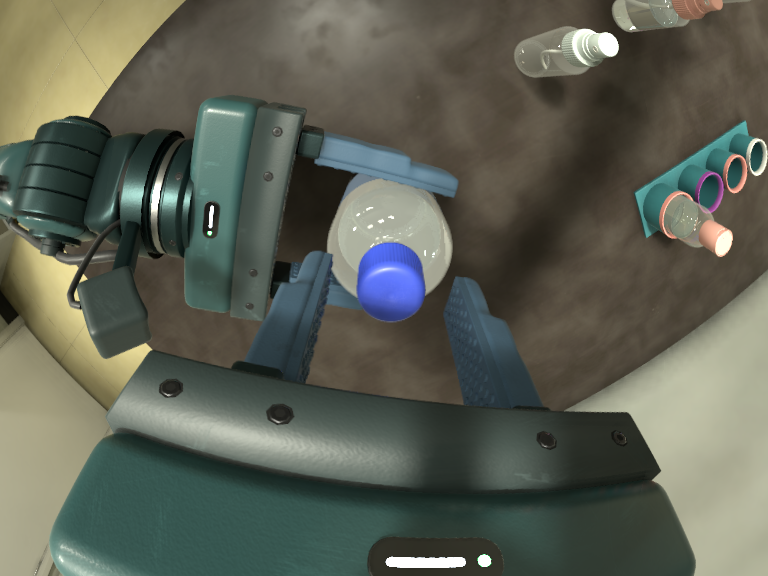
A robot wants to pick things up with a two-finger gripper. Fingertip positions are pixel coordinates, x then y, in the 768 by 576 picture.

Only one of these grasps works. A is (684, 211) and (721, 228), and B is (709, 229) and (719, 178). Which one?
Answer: A

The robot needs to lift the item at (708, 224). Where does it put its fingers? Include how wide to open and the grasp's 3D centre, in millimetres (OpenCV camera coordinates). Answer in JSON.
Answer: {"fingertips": [[690, 251], [710, 206]], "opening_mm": 45, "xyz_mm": [272, -51, 223]}

